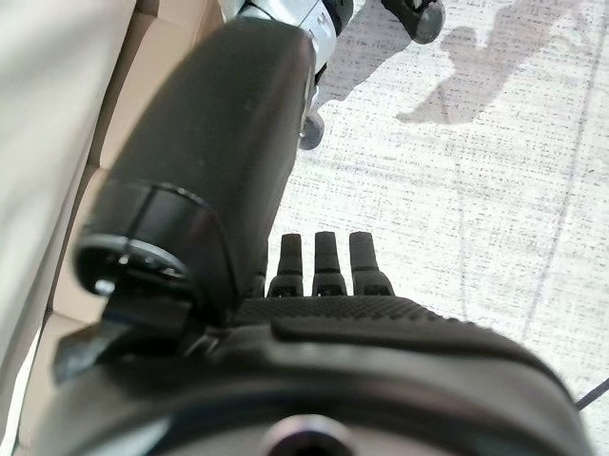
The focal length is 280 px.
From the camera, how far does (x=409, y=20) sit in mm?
539

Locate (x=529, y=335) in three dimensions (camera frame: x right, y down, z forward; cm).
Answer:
(47.4, 21.1, 55.1)

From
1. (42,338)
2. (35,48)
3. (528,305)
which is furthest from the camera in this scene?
(528,305)

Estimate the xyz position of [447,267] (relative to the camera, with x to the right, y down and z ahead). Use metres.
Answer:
(0.329, 0.082, 0.576)

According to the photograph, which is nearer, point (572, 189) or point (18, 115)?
point (18, 115)

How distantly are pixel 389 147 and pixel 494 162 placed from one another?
194 millimetres

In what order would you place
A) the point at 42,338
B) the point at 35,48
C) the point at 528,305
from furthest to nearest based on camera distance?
the point at 528,305 → the point at 42,338 → the point at 35,48

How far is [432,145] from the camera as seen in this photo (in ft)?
1.894

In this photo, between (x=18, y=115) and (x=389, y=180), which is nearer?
(x=18, y=115)

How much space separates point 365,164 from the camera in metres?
0.604

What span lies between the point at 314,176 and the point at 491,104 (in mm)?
360

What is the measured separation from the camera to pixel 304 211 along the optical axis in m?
0.633

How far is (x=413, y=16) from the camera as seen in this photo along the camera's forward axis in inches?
20.81

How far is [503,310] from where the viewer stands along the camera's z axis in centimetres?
55.9

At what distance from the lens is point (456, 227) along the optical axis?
57.2 cm

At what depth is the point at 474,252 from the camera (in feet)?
1.857

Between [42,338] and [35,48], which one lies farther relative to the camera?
[42,338]

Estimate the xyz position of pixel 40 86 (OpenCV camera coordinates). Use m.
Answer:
(-0.247, -0.142, 0.293)

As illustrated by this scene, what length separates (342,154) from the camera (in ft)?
2.011

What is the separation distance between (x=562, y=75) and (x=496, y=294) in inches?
16.88

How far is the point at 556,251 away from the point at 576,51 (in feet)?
1.230

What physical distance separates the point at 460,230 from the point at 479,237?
36mm

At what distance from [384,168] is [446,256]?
21.5 centimetres
